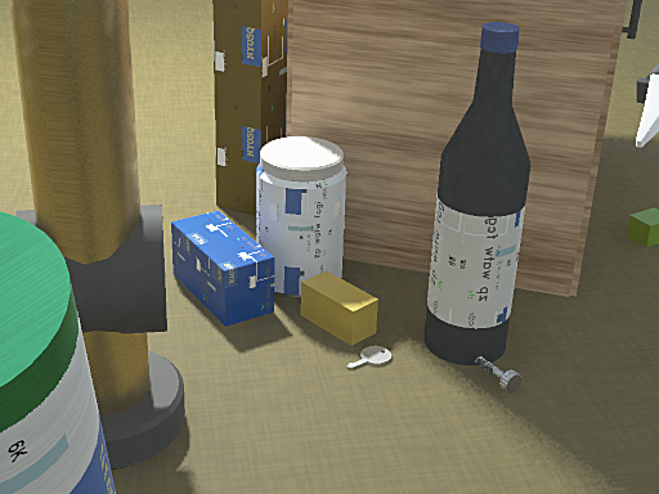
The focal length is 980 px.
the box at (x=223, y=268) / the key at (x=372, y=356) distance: 15.9 cm
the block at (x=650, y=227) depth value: 109.7 cm
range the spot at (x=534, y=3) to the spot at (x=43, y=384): 74.5 cm
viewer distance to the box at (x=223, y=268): 90.9 cm
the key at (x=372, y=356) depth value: 89.5 cm
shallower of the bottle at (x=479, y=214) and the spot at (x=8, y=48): The bottle at (x=479, y=214)
